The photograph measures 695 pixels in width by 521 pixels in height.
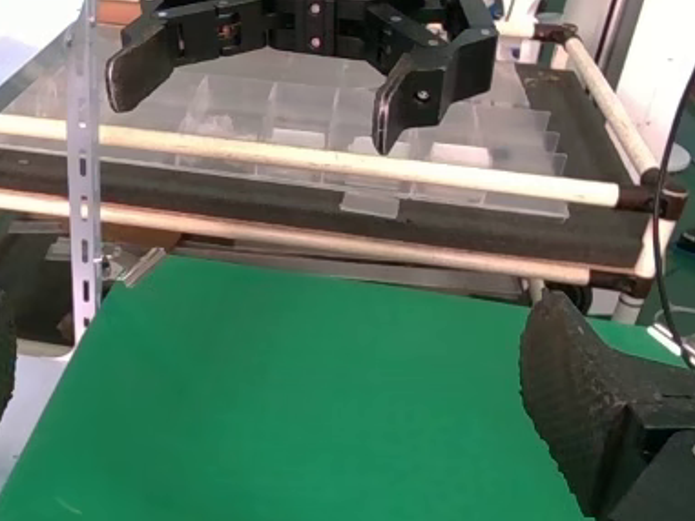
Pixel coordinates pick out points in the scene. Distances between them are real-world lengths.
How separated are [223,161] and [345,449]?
537 millimetres

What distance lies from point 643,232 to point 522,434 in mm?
442

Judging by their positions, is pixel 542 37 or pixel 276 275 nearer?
pixel 276 275

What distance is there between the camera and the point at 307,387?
68.1 cm

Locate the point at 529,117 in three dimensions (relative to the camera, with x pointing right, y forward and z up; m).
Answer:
(0.261, 1.216, 0.209)

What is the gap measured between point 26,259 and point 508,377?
106.3cm

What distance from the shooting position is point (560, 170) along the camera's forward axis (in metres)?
1.102

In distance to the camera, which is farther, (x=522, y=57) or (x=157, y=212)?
(x=522, y=57)

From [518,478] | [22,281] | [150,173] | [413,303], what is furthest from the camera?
[22,281]

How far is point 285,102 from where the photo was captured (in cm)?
116.8

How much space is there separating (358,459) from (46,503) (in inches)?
9.33

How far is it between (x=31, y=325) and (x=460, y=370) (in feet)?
2.873

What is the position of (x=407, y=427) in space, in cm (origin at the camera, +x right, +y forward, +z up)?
(4.7, 66.2, -13.7)

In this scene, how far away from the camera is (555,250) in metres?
1.009

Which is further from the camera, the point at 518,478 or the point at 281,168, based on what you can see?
the point at 281,168

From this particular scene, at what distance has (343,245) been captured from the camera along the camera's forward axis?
99.3 cm

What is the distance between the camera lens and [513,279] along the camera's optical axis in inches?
44.03

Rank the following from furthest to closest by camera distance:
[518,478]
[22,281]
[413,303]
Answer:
[22,281] → [413,303] → [518,478]

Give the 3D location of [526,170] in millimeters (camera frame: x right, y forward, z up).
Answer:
(225, 1072, 116)

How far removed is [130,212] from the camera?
0.989 meters

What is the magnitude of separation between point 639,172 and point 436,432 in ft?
2.026

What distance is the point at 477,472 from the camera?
631 millimetres

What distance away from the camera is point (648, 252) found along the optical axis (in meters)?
1.003
